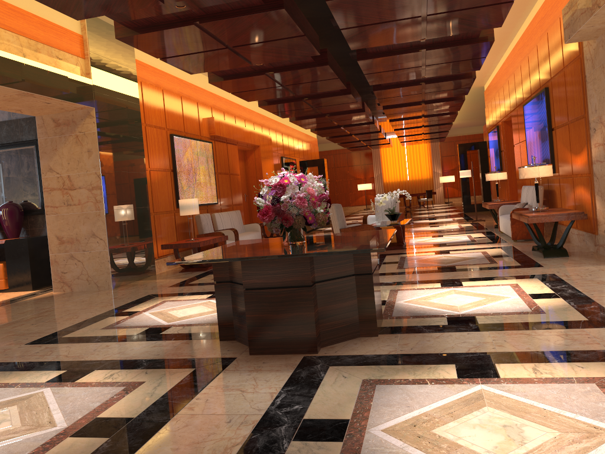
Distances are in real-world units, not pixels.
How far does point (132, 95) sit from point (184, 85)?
2.38m

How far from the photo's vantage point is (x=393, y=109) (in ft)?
47.0

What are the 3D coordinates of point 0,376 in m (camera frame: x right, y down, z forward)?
(-2.26, 1.28, 3.93)

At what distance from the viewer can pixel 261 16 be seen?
616 cm

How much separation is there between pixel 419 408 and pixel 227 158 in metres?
11.1

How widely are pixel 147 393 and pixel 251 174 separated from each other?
492 inches

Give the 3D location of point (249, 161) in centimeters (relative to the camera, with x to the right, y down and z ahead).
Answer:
(-159, -132, 1557)

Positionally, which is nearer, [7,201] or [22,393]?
[22,393]

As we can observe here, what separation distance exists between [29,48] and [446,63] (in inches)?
264

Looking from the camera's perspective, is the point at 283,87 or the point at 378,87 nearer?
the point at 283,87

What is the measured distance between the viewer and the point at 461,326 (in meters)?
4.13

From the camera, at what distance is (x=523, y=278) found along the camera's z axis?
5.86 m

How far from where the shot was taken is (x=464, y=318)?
437 centimetres

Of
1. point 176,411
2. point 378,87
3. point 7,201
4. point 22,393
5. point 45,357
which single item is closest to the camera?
point 176,411

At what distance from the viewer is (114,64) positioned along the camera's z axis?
8.45 m

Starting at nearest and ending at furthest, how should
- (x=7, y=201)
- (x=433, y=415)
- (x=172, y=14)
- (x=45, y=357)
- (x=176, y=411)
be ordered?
(x=433, y=415) < (x=176, y=411) < (x=45, y=357) < (x=172, y=14) < (x=7, y=201)

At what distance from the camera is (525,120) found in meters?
10.6

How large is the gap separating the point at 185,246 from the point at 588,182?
6146mm

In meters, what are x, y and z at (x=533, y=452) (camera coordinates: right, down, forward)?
(0.95, 1.02, 2.16)

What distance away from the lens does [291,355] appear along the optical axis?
3782 mm

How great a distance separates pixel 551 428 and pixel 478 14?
19.0 feet

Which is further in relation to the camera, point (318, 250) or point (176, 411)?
point (318, 250)

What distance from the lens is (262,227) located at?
13.9m
